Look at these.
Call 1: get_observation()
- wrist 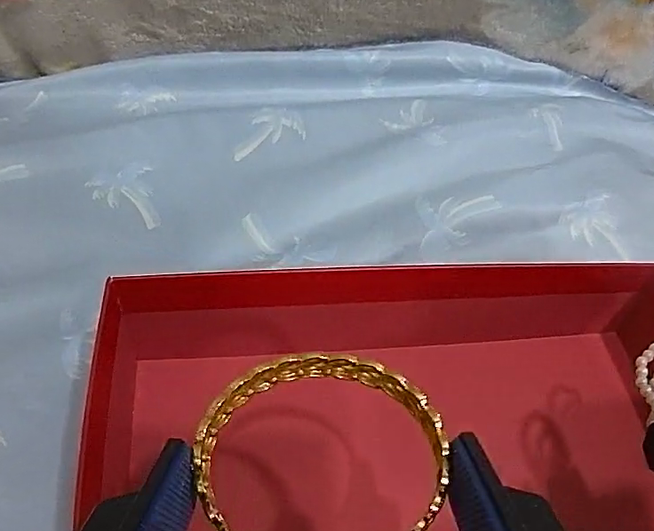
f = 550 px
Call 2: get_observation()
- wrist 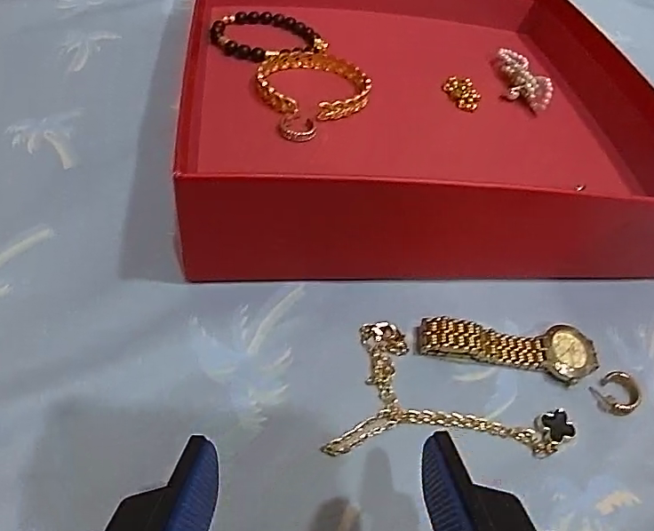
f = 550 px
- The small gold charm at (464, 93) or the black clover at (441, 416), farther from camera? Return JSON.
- {"result": "small gold charm"}
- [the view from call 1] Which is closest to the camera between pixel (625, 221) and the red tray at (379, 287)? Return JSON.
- {"result": "red tray at (379, 287)"}
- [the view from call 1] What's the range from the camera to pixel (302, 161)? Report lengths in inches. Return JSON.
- {"result_in": 11.7}
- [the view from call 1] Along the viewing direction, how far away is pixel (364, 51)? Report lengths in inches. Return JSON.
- {"result_in": 14.1}
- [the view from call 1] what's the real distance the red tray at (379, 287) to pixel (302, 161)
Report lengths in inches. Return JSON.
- {"result_in": 4.5}
